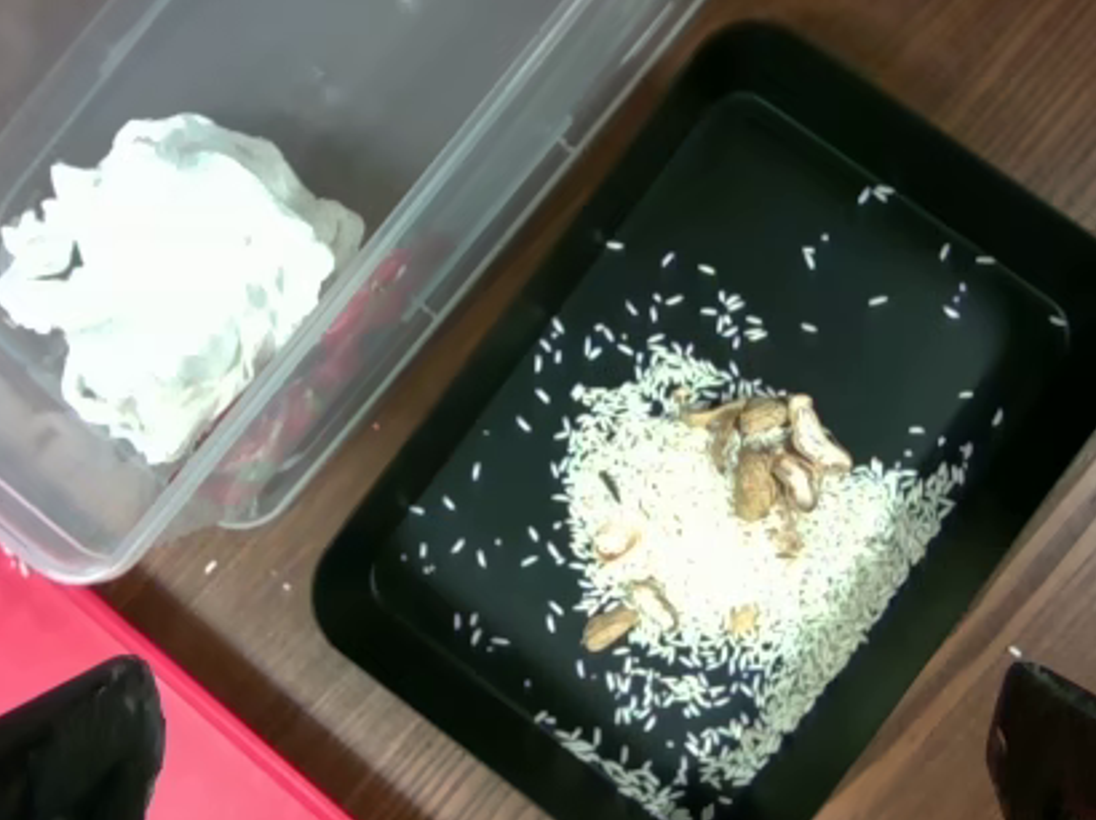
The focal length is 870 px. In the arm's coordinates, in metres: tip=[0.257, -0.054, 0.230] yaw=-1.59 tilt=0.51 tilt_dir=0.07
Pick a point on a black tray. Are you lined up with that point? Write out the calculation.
Black tray: at (776, 134)
Spot straight below the gripper: (605, 527)
Offset right in the picture ≈ 0.065 m
Offset up in the picture ≈ 0.152 m
Picture right, in the arm's axes = (cos(yaw), sin(yaw)) = (cos(-1.59), sin(-1.59)) = (-0.019, -1.000)
Picture up, in the arm's axes = (-sin(yaw), cos(yaw)) = (1.000, -0.019)
Move = offset right × picture right + offset up × picture up = 0.065 × (-0.019, -1.000) + 0.152 × (1.000, -0.019) = (0.151, -0.068) m
New position = tip + move = (0.257, -0.054) + (0.151, -0.068) = (0.408, -0.122) m
Distance to move = √(0.151² + (-0.068)²) = 0.166 m
Lined up (within 0.02 m)? 0.166 ≥ 0.02, so no
